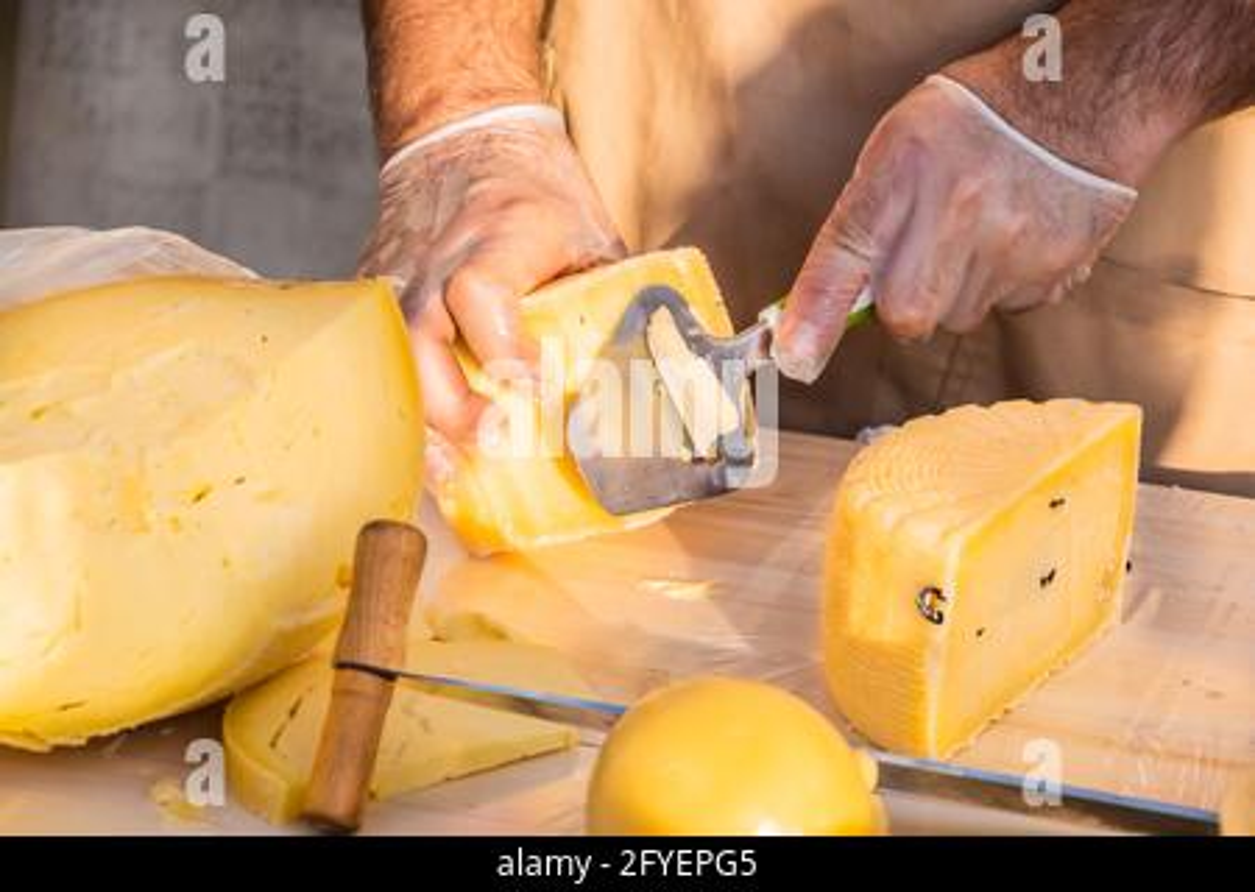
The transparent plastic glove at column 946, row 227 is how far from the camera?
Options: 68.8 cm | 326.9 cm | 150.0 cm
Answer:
150.0 cm
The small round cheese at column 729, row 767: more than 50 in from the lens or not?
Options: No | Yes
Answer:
No
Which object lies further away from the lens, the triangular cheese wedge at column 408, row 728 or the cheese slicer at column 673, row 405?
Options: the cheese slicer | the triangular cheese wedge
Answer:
the cheese slicer
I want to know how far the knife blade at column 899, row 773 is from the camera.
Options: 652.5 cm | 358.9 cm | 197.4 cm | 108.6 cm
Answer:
108.6 cm
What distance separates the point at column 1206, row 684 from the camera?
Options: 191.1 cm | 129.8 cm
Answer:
129.8 cm
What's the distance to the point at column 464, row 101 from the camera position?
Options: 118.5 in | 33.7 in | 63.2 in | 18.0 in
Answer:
63.2 in
